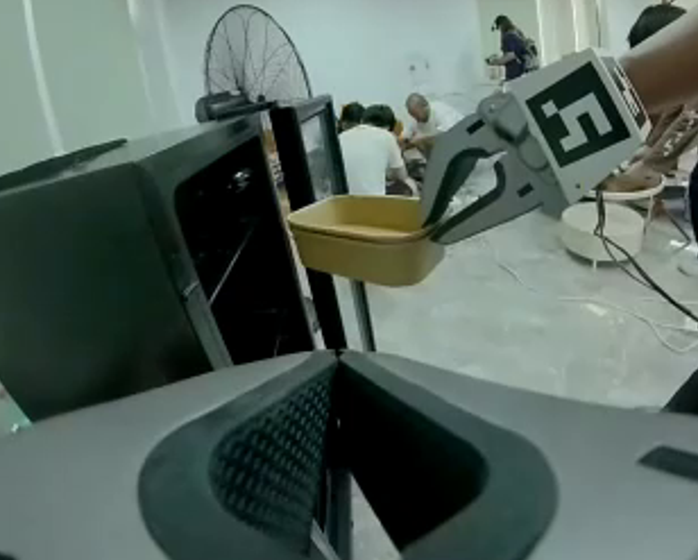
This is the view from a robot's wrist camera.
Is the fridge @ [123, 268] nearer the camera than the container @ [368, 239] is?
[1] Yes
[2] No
1
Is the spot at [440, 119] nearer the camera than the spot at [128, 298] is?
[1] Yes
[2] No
2
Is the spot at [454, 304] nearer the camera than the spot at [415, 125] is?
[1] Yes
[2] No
1
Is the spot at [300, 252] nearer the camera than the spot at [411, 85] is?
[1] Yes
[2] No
1
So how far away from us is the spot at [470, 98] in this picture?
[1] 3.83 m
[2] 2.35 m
1
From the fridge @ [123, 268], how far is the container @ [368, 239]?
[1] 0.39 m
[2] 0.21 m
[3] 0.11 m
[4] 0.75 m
2
